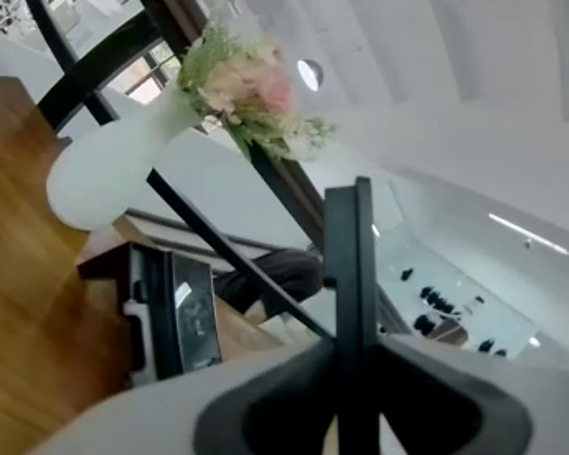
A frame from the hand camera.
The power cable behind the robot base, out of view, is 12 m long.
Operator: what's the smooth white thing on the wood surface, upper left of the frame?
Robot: A white vase
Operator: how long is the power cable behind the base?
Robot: The power cable is 12 m long.
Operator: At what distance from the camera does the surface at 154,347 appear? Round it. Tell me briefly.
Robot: 0.3 meters.
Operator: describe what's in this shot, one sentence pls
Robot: A tilted wrist-camera view of a wooden surface with a white vase of pink and white flowers and a black device with a glossy panel, with dark gripper fingers in front and a bright white room behind.
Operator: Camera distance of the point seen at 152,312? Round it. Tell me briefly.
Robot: Maybe 0.3 meters.
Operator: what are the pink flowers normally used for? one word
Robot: Decoration
